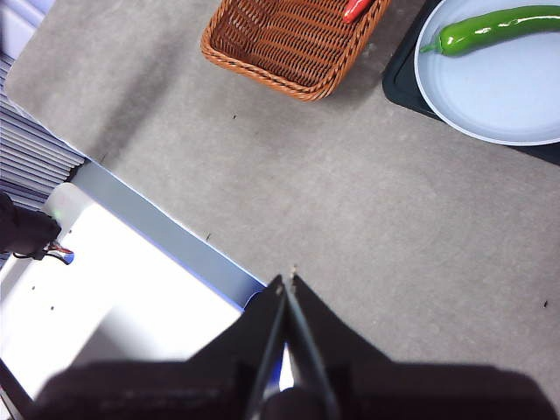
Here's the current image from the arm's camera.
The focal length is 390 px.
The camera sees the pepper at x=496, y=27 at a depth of 380 millimeters.
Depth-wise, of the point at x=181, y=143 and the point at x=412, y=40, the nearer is the point at x=412, y=40.
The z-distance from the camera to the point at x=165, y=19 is 604 millimeters.
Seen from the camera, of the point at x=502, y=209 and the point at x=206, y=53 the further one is the point at x=206, y=53.
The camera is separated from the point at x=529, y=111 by 375 millimeters.
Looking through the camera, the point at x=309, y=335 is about 90 millimeters away.
